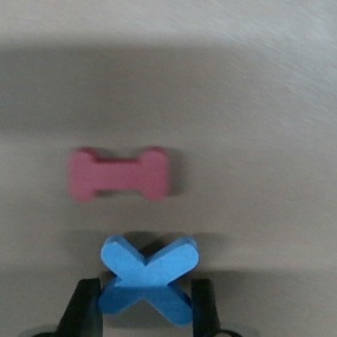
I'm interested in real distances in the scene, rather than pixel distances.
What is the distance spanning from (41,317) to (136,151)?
6.9 centimetres

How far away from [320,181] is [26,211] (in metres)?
0.100

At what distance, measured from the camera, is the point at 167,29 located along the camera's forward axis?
14.5 cm

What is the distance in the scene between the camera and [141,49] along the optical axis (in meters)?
0.146

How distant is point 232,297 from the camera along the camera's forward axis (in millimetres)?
163

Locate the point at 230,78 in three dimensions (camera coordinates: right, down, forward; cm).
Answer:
(2.0, -2.9, 14.7)

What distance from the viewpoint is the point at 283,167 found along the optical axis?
0.153m

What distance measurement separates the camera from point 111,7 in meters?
0.144

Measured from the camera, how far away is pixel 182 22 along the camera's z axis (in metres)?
0.144

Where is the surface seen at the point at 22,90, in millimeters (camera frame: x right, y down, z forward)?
(-48, -26, 150)

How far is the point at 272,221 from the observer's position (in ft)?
0.514

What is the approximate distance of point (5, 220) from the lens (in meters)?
0.160

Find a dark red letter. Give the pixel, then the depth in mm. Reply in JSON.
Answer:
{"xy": [122, 175], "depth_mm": 148}

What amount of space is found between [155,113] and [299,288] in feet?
0.258

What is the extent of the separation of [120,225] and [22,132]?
4.6cm
